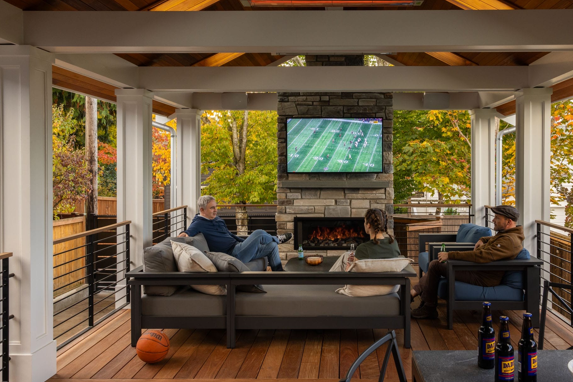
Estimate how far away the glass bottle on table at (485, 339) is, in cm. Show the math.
Edges: (486, 301), (486, 368)
Real size ≈ 24.8 cm
Apparent size = 368 − 301 = 67 px
Focal length ≈ 480 px
Depth = focal length × real size ÷ apparent size = 480 × 24.8 ÷ 67 = 177.7 cm
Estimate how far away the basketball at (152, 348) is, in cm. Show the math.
Edges: (152, 329), (152, 363)
Real size ≈ 25.1 cm
Apparent size = 363 − 329 = 34 px
Depth = focal length × real size ÷ apparent size = 480 × 25.1 ÷ 34 = 354.4 cm
